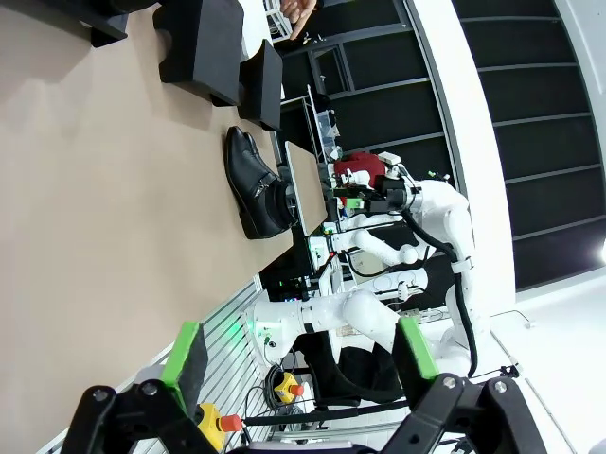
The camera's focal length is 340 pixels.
- How long would a straight line from the spot at [123, 83] to the spot at [315, 51] be? Answer in m. No need to be exact. Leave out the unit.
= 4.7
- The spot at [313, 201] or the spot at [505, 232]: which one is nearer the camera?
= spot at [313, 201]
- Depth of the spot at [123, 83] from the viewer? Answer in m. No need to be exact. Leave out the unit.
= 0.4
